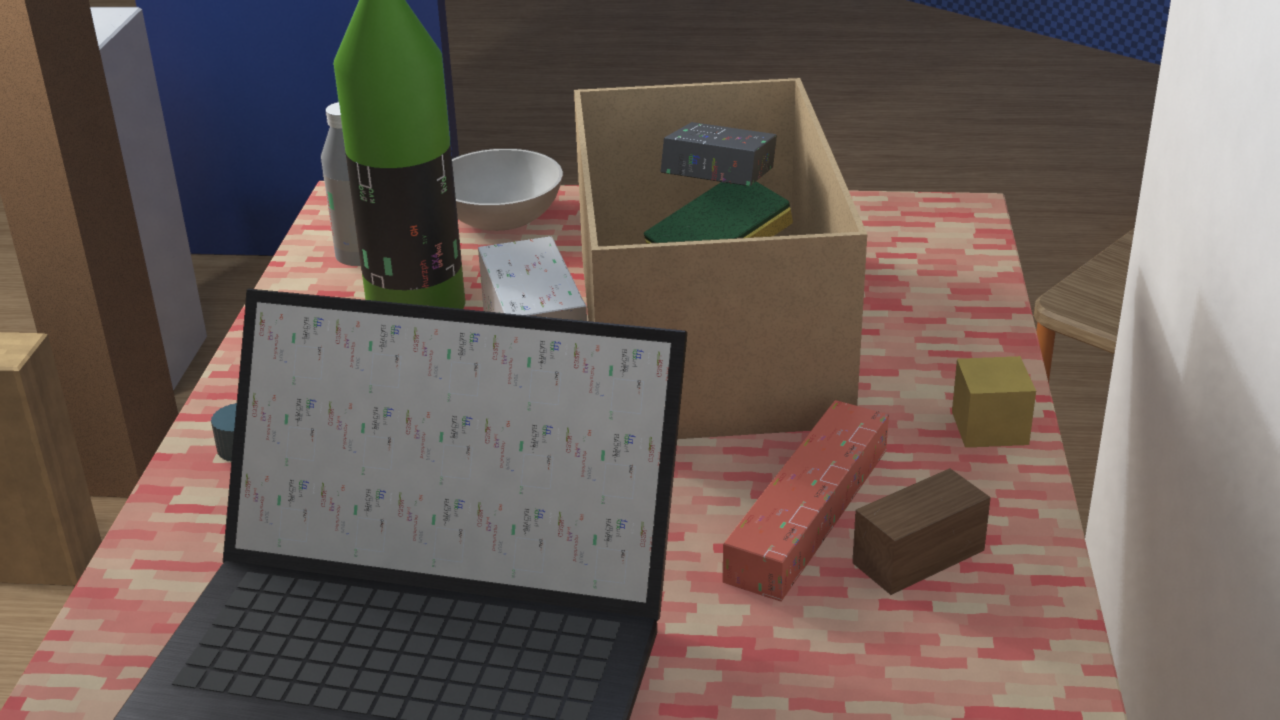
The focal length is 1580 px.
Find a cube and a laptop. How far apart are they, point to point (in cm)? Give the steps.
Cube: pixel (993, 401), depth ≈ 118.5 cm
Laptop: pixel (432, 519), depth ≈ 106.2 cm
Difference across the image ≈ 41.2 cm
Depth difference = 118.5 - 106.2 = 12.3 cm
Straight-line distance = √(difference across the image² + depth difference²) = √(41.2² + 12.3²) = 43.0 cm
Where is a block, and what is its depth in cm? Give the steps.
Pixel: (920, 530)
Opposite edges: (852, 562), (989, 497)
Apparent size = √((989 - 852)² + (562 - 497)²) = 152 px
Physical size ≈ 10.3 cm
Depth = focal length × physical size / apparent size = 1580 × 10.3 / 152 = 107.1 cm
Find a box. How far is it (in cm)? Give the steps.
Pixel: (804, 501)
Opposite edges: (775, 477), (837, 520)
Apparent size = √((837 - 775)² + (520 - 477)²) = 75 px
Physical size ≈ 5.4 cm
Depth = focal length × physical size / apparent size = 1580 × 5.4 / 75 = 113.8 cm
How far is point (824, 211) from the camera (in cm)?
128.7
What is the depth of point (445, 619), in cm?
103.7
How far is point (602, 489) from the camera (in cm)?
103.8
